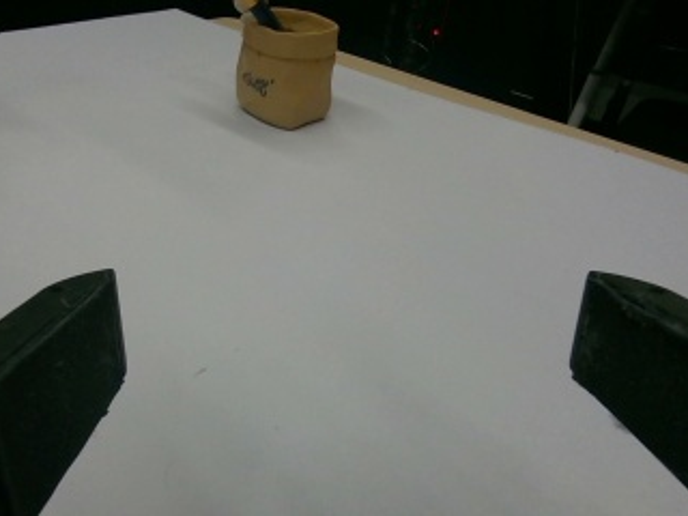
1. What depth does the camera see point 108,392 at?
~7.9 cm
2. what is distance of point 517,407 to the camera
~20.5 cm
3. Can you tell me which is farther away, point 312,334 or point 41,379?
Point 312,334
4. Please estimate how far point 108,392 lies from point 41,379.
~2.0 cm
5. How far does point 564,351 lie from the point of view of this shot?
~23.5 cm
